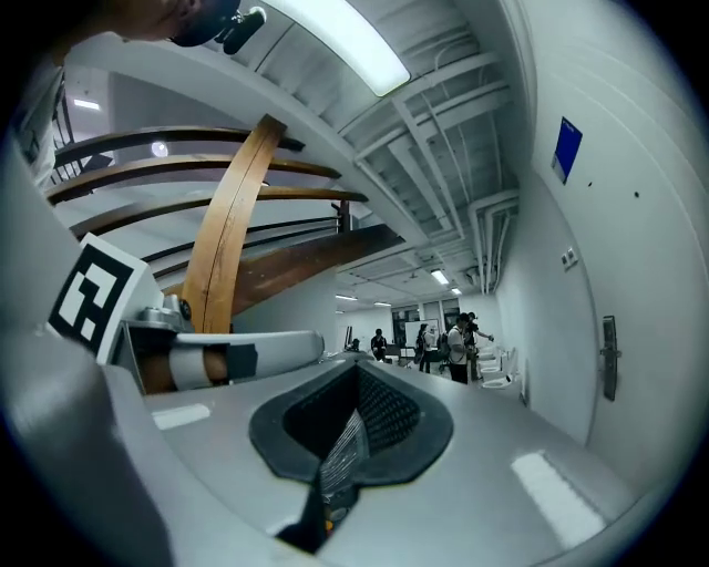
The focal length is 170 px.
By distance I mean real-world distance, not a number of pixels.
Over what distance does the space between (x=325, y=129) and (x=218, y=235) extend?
37.12 inches

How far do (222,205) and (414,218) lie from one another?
1.753 meters

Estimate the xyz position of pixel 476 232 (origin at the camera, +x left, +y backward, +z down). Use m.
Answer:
(-1.253, -1.532, -0.519)

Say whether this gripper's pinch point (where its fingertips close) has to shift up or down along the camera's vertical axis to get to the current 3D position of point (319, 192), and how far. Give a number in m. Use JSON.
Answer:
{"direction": "up", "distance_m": 0.551}

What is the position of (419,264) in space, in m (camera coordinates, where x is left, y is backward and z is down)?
(-1.070, -2.883, -0.294)

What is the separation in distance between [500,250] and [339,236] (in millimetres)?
2220

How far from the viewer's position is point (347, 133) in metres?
0.935

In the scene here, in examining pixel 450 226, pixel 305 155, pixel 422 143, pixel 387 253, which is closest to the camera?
pixel 422 143

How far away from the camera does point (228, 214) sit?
1.395ft

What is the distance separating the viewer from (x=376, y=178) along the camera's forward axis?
111.1 centimetres

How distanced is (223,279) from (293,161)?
718mm

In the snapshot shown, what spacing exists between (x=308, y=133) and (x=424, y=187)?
90.4cm

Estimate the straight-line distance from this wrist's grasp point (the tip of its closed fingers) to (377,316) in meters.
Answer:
4.277

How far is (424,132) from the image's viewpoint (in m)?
0.730

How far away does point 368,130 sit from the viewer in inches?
36.18

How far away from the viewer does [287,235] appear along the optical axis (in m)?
2.062

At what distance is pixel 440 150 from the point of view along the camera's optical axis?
3.394ft

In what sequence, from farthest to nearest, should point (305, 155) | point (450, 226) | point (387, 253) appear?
point (387, 253) → point (450, 226) → point (305, 155)

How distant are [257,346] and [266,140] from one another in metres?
0.911

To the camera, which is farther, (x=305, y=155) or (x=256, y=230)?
(x=256, y=230)

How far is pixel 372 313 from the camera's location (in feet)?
14.101

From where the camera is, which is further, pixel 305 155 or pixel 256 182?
pixel 305 155

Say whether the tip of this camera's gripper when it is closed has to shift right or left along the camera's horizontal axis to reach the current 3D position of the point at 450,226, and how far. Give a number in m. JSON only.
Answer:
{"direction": "right", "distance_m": 0.974}

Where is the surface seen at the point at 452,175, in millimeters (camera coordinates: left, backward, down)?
(-847, -1258, -959)

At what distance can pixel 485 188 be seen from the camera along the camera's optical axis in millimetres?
1315

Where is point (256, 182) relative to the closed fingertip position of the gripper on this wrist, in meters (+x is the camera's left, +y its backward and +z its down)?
(0.380, -0.406, -0.422)

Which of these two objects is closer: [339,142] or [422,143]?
[422,143]
